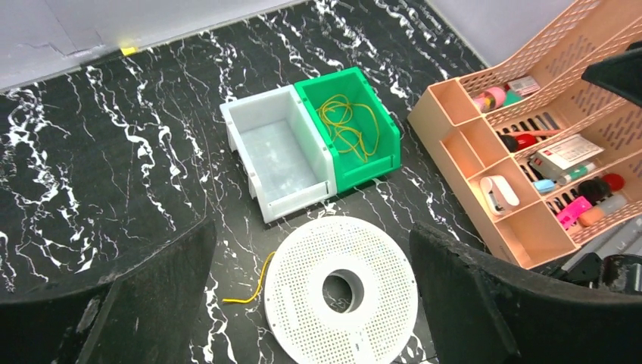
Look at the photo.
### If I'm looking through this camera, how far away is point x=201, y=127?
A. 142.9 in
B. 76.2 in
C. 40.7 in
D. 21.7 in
D.

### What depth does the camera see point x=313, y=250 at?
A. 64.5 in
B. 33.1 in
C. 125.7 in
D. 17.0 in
D.

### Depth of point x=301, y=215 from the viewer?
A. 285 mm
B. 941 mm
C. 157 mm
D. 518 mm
D.

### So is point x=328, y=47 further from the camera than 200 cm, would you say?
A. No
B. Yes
A.

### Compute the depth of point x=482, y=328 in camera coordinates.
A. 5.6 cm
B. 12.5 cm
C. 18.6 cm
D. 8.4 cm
D.

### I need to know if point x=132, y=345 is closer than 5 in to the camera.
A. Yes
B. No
A.

